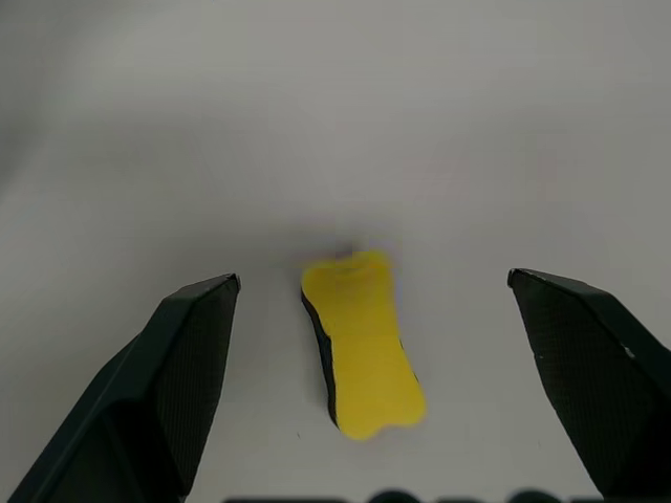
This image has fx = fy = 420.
- Depth estimate for the spot at pixel column 576, row 438, please. (in centimetres) Round it. Leave out the unit.
= 8
- Give the depth of the spot at pixel column 276, row 261 relative to the camera. (in centimetres) Round it. Leave out the unit.
= 18
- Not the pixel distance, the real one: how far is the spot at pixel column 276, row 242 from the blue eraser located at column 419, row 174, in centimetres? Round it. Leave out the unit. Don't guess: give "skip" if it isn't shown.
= skip
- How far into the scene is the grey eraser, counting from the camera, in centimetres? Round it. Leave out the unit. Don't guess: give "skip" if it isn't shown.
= skip
- is there a yellow eraser here
= yep
